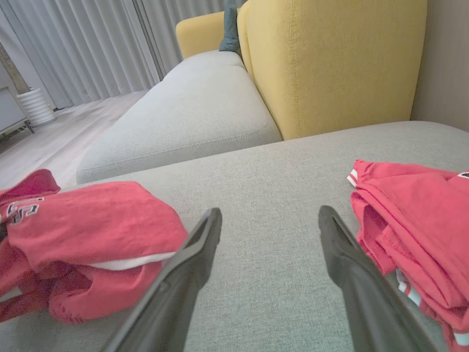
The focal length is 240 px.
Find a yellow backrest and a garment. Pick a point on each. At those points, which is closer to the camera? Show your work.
Yellow backrest: pixel (335, 63), depth ~ 48.1 cm
Garment: pixel (91, 215), depth ~ 19.5 cm
Depths: 19.5 < 48.1
Closer to the camera: garment
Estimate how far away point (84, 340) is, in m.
0.19
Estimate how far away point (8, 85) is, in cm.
224.5
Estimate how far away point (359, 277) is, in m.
0.07
